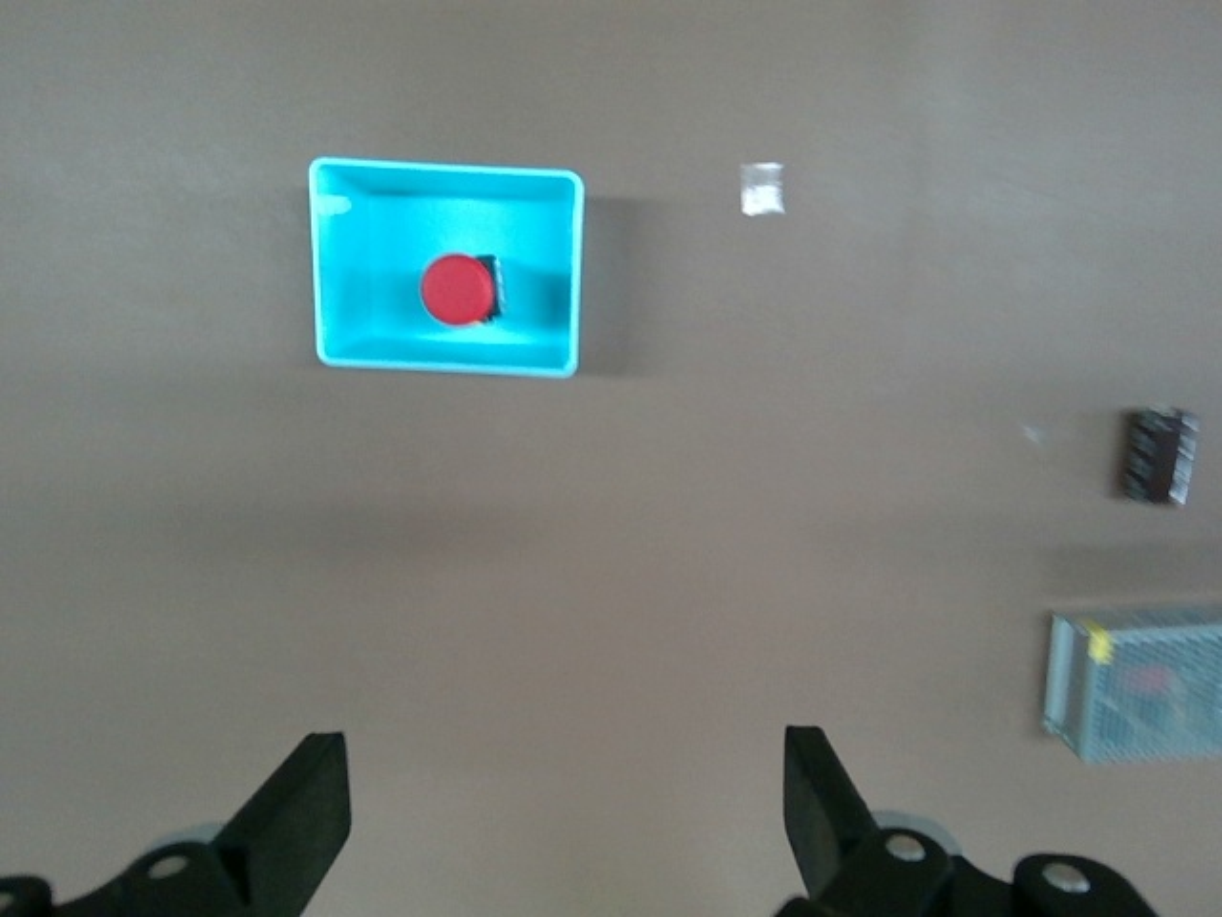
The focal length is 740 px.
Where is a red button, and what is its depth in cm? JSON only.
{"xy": [455, 287], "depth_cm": 39.7}
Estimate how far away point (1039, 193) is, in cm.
46.1
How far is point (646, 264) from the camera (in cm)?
47.0
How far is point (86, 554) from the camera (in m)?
0.512
